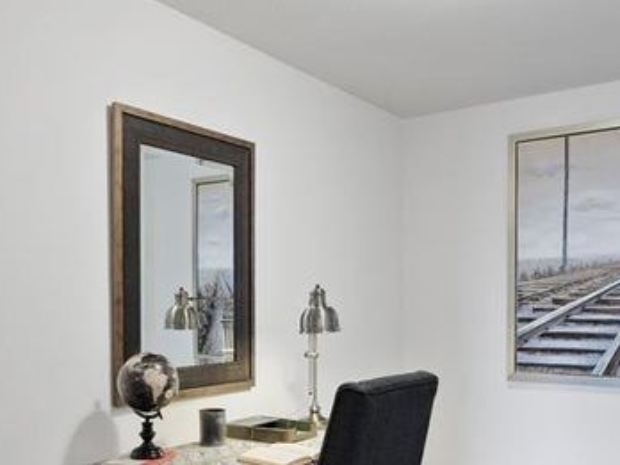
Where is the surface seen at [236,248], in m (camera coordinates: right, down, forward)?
(-0.31, 0.08, 3.10)

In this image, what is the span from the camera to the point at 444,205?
4.30 meters

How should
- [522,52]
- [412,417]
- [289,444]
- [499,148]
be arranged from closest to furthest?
1. [412,417]
2. [289,444]
3. [522,52]
4. [499,148]

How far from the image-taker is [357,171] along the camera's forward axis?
4039 mm

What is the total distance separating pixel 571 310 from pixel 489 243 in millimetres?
583

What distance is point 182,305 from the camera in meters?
2.82

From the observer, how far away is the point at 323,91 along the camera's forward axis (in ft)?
12.5

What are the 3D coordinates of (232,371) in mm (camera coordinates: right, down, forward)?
(-324, 589, 3028)

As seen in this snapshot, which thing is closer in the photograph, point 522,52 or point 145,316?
point 145,316

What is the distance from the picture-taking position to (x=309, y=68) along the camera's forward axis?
11.8 ft

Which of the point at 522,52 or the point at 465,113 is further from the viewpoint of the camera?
the point at 465,113

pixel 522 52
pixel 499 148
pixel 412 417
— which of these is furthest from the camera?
pixel 499 148

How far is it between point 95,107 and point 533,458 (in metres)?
2.82

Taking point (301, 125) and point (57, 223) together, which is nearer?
point (57, 223)

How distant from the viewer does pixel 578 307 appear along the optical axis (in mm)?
3802

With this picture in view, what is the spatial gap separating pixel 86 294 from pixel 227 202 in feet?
2.66

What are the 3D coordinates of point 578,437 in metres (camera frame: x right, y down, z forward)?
(1.39, 1.07, 3.71)

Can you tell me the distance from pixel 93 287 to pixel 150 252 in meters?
0.29

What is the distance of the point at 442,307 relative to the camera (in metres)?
4.24

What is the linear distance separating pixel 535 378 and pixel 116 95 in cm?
257

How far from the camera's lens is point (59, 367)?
2337mm

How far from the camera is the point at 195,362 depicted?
2.85 meters

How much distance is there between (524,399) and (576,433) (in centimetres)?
32
